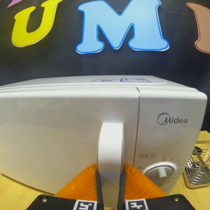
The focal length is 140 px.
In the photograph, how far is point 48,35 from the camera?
48.2cm

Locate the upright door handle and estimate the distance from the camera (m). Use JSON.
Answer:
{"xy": [110, 151], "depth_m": 0.101}

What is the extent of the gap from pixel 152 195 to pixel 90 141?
8.0cm

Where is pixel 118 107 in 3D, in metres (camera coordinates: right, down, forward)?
(0.011, 0.002, 0.114)

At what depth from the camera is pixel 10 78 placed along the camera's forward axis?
55.0 centimetres

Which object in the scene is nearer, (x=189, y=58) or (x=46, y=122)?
(x=46, y=122)

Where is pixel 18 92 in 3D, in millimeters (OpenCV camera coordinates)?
(-94, -16, 127)

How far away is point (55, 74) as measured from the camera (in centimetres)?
52.1

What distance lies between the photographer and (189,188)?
192mm

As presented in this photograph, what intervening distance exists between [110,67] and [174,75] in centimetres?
23.7

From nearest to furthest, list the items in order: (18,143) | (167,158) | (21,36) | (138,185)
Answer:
(138,185) → (167,158) → (18,143) → (21,36)

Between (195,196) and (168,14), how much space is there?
2.145ft

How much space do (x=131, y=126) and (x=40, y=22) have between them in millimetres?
669

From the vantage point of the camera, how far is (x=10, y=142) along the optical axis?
0.149 m

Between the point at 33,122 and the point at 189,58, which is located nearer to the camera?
the point at 33,122

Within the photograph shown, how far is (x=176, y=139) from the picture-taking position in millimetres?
118

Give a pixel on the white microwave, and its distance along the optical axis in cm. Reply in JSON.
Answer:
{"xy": [87, 130], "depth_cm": 12.4}

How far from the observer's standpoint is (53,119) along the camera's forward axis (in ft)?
0.411

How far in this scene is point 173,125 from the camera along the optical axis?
4.47 inches

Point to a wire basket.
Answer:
(203, 166)
